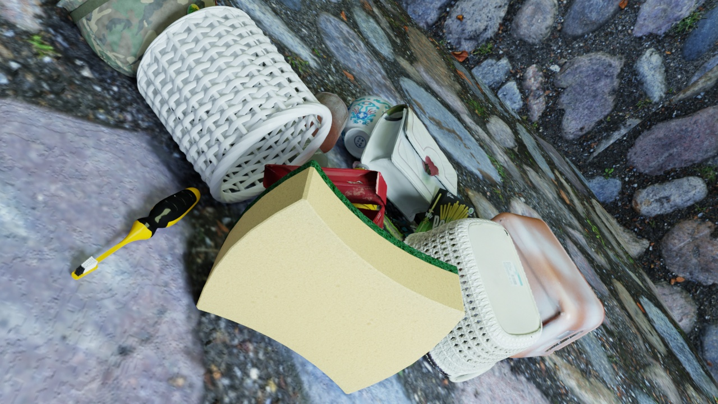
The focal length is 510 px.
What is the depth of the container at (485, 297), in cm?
82.0
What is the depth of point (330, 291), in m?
0.54
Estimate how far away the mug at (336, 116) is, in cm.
96.3
